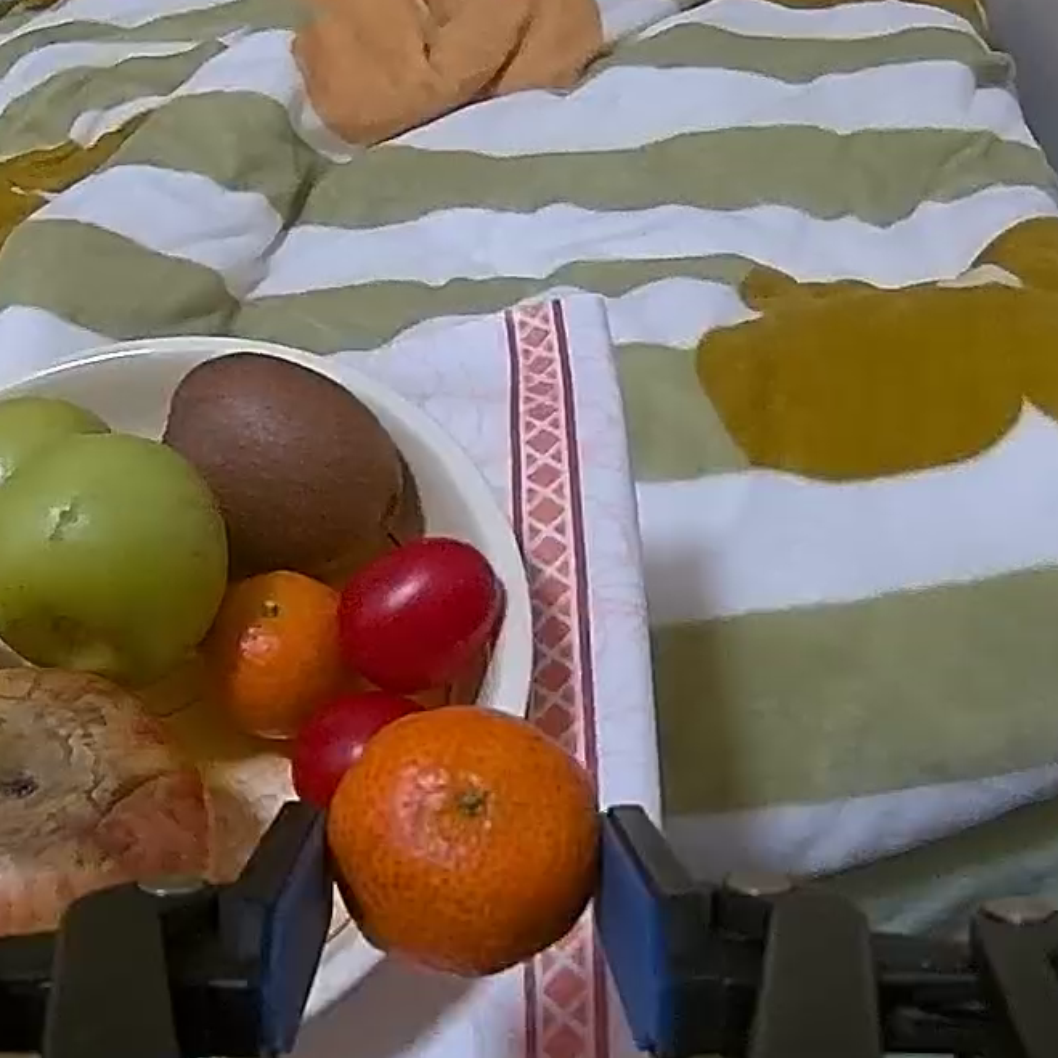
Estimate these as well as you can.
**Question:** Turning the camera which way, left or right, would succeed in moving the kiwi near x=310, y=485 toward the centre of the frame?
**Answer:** left

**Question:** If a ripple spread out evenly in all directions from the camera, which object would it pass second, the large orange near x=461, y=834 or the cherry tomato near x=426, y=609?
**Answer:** the cherry tomato

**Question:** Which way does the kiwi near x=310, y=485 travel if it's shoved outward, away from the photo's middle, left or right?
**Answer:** left

